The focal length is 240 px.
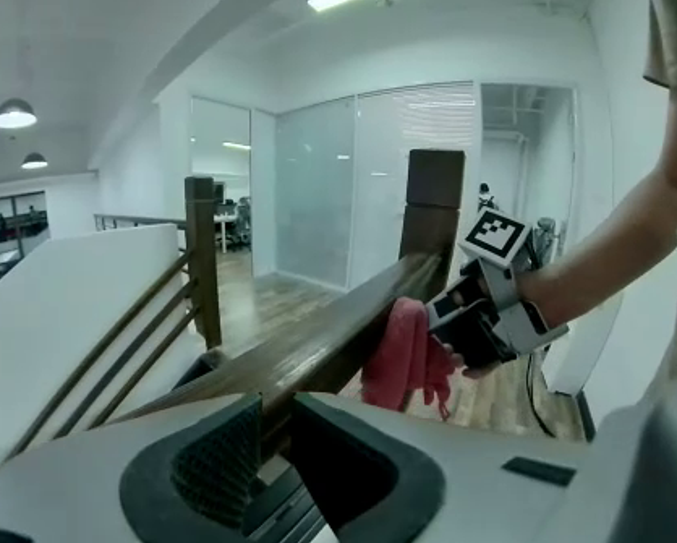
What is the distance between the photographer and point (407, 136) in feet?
8.249

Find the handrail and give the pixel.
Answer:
(324, 339)

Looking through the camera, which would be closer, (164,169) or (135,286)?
(135,286)

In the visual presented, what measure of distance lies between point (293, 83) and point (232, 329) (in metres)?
3.304

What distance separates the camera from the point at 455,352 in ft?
0.919

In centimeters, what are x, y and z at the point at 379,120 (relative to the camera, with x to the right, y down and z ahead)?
(52.8, -169.4, 259.8)

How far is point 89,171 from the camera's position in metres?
4.056

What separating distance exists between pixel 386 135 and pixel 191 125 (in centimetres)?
218.1

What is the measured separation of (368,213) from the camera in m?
2.948

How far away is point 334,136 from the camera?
2.913m

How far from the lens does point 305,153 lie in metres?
3.174

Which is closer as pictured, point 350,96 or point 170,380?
point 170,380

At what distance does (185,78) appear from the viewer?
6.299 feet

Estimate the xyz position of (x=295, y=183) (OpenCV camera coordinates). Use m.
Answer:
(-0.579, -1.259, 3.370)

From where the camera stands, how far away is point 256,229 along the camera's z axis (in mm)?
3428

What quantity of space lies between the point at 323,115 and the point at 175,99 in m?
1.800

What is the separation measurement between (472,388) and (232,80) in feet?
13.141
